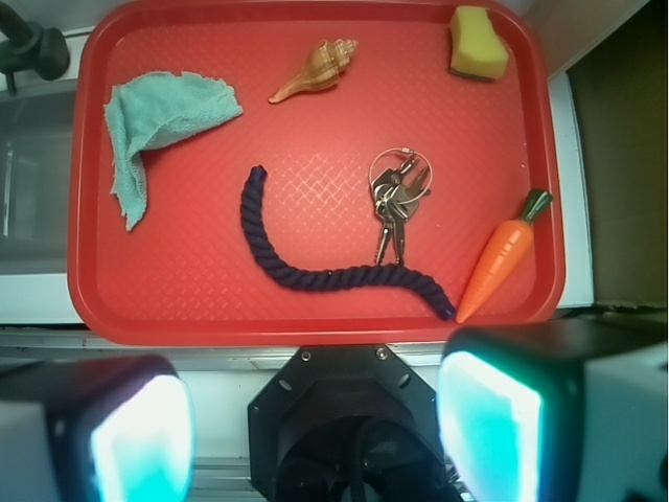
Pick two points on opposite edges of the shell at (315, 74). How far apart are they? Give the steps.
Actual span ≈ 2.8 cm
Opposite edges: (304, 64), (330, 87)
Span in the image = √((330 - 304)² + (87 - 64)²) = 35 px
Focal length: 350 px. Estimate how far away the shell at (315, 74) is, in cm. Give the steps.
Distance = focal length × actual span / span in the image = 350 × 2.8 / 35 = 28.0 cm
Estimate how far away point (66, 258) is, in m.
0.269
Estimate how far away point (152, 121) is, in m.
0.287
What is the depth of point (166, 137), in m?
0.281
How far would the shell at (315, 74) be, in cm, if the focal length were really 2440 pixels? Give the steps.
Distance = focal length × actual span / span in the image = 2440 × 2.8 / 35 = 195.2 cm
